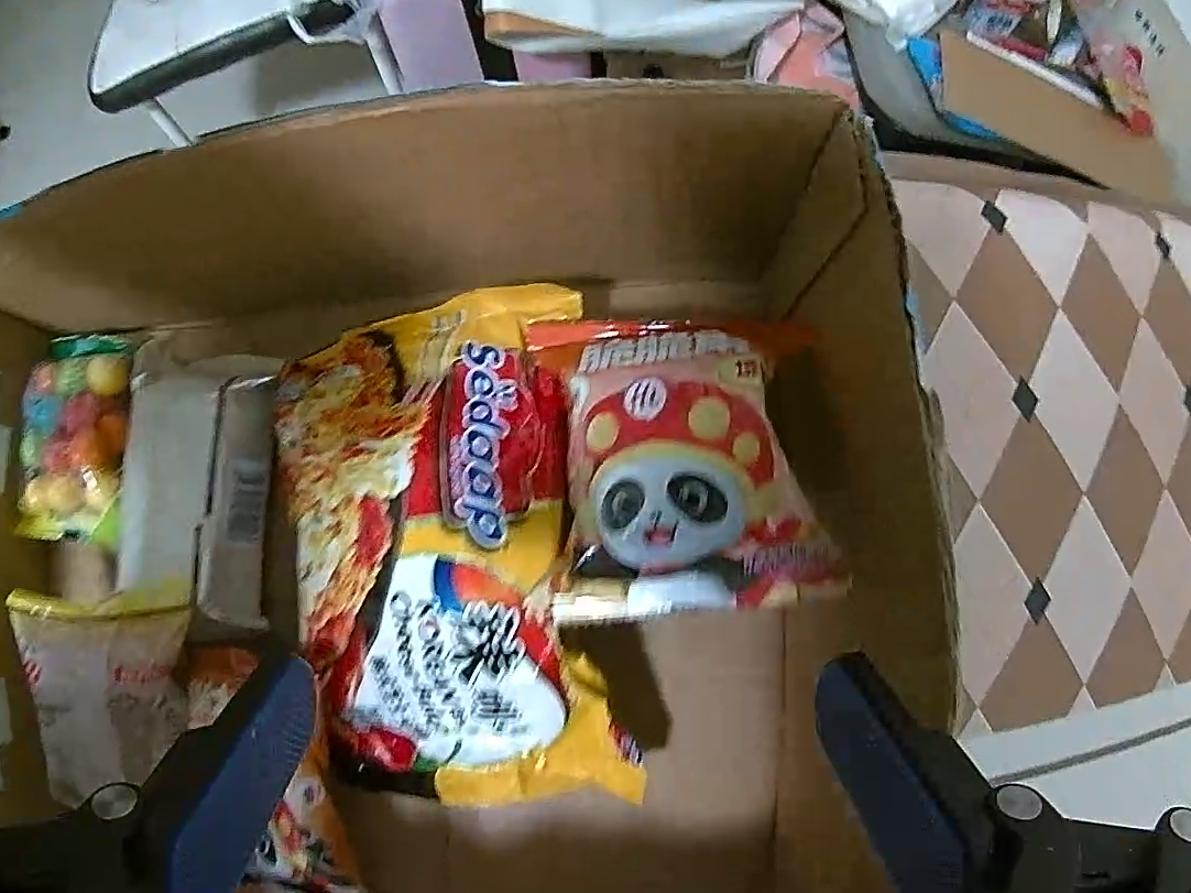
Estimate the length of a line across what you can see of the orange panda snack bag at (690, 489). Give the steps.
Actual span ≈ 7.9 cm
Edge pixels: (673, 321), (703, 607)
Apparent span = sqrt((703 - 673)^2 + (607 - 321)^2) = 288 px
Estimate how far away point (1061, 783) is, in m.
0.216
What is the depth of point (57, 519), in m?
0.231
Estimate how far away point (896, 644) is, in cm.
14.3
